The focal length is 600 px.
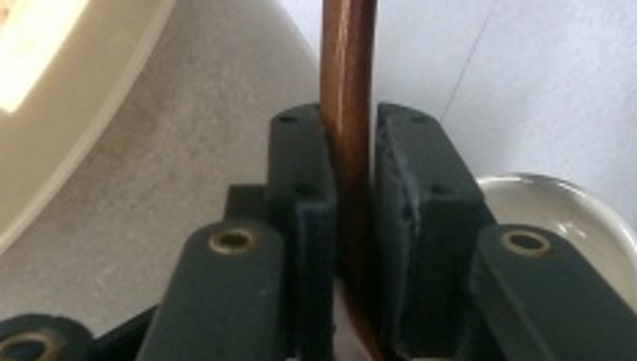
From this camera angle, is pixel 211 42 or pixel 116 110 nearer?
pixel 116 110

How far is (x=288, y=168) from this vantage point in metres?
0.09

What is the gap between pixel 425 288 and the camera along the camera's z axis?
8.7 cm

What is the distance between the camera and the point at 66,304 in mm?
160

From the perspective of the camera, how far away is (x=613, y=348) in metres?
0.06

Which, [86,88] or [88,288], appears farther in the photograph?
[88,288]

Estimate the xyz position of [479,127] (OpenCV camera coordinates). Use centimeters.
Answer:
(6.2, -2.0, 23.3)

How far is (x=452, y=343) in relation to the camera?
90mm

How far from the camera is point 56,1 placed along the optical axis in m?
0.12

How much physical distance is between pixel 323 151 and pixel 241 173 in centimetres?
8.2

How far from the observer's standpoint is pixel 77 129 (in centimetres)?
12.2

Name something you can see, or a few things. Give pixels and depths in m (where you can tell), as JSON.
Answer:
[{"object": "small white cup", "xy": [572, 239]}, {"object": "brown wooden spoon", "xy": [351, 20], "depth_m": 0.097}]

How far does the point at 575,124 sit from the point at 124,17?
0.525ft

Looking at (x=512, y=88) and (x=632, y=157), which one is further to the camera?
(x=512, y=88)

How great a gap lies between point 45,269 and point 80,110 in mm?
49

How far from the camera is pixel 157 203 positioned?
0.16 m

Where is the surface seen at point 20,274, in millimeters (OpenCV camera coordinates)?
(-74, 23, 143)

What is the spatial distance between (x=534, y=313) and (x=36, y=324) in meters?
0.06
